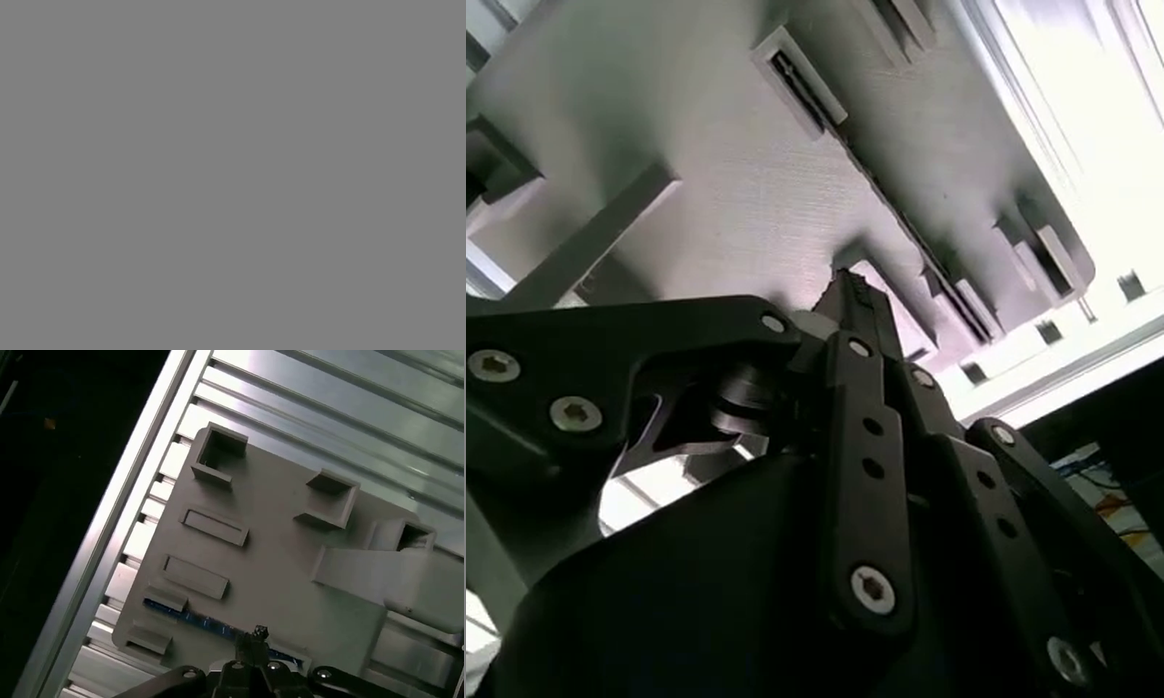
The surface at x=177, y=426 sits 10.3 inches from the camera.
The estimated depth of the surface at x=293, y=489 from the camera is 10.0 inches.
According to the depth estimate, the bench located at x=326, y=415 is 10.5 inches from the camera.
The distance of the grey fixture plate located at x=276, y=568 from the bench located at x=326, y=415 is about 5.9 inches.
